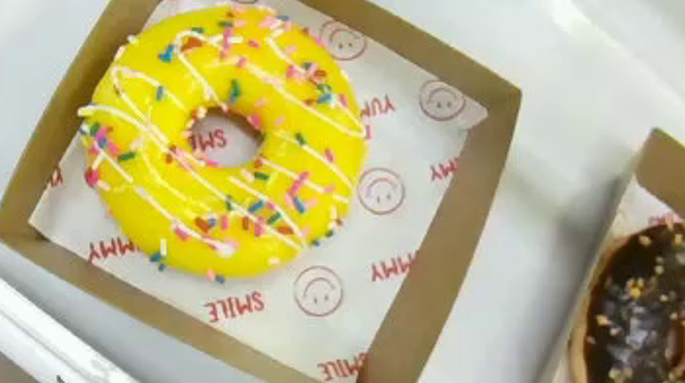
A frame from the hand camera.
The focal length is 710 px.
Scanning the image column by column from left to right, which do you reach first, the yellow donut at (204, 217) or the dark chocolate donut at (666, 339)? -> the yellow donut
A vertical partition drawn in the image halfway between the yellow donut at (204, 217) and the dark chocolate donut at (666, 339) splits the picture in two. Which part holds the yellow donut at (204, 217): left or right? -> left
